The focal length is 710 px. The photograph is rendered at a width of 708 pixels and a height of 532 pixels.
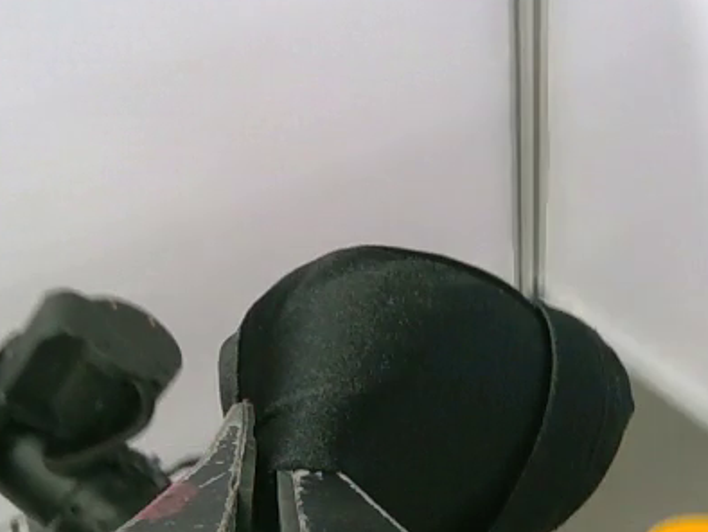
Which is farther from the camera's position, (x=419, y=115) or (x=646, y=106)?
(x=419, y=115)

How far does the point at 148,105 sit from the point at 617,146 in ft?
1.599

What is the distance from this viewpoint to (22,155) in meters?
0.613

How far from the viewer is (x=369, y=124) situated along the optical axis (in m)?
0.779

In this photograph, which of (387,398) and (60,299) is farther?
(60,299)

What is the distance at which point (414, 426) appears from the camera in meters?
0.130

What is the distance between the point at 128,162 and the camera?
2.182 ft

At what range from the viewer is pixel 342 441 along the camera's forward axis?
12.2cm

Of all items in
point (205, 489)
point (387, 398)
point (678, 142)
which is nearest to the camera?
point (205, 489)

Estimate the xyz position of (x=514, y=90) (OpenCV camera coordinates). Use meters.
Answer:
(0.183, -0.201, 0.850)

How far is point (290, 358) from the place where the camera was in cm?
13.2

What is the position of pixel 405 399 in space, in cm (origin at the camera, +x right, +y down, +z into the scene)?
(0.9, 2.5, 13.0)

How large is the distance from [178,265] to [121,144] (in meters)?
0.143

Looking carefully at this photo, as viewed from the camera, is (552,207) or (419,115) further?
(552,207)

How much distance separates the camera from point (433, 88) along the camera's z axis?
80.1 centimetres

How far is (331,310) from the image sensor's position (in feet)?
0.449

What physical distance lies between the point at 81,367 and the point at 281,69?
0.464 m

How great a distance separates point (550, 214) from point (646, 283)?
156mm

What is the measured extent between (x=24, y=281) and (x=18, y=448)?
1.258 feet

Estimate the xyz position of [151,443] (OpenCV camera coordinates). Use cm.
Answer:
(-24.4, 21.3, 81.7)

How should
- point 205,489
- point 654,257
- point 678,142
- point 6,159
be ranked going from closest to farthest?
point 205,489 → point 6,159 → point 678,142 → point 654,257

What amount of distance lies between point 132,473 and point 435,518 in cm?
25.2

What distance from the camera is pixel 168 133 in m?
0.673
